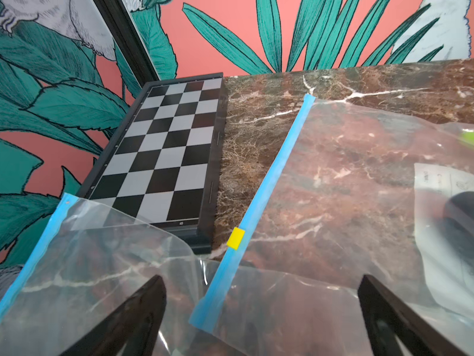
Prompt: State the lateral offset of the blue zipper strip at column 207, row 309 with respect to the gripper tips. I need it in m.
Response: left by 0.040 m

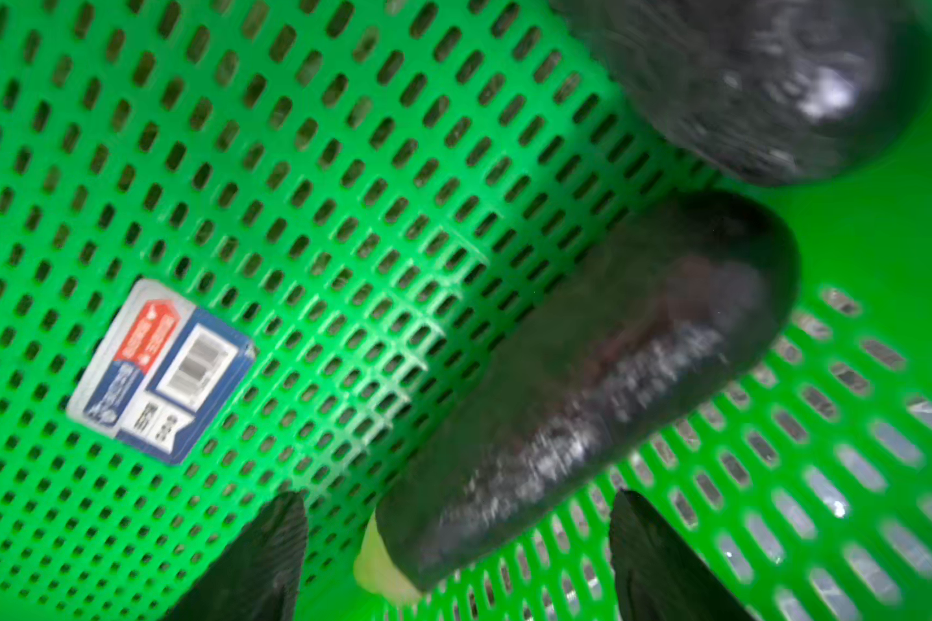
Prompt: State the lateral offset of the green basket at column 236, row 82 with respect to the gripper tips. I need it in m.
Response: left by 0.053 m

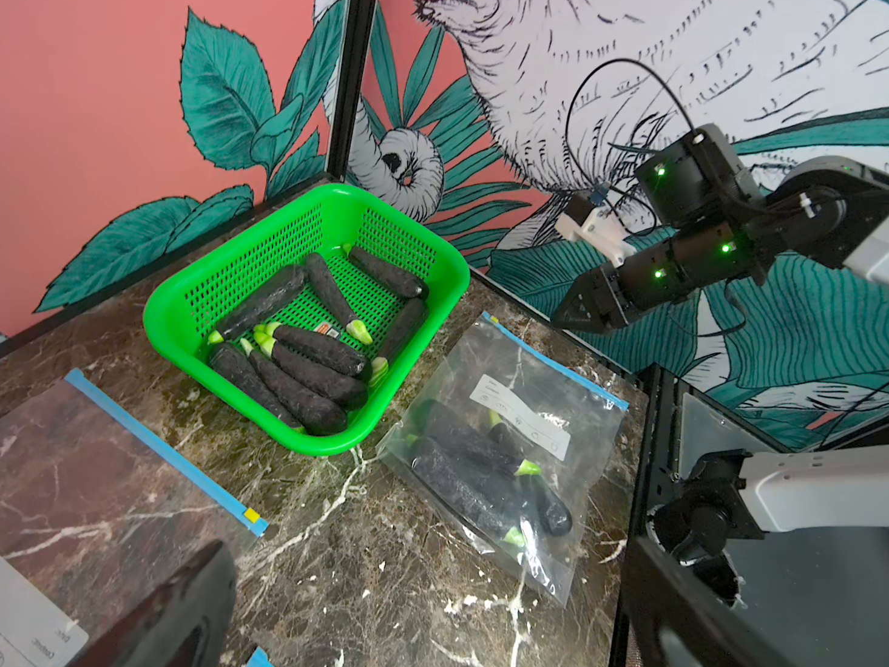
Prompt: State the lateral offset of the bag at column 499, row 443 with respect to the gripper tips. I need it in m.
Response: right by 0.090 m

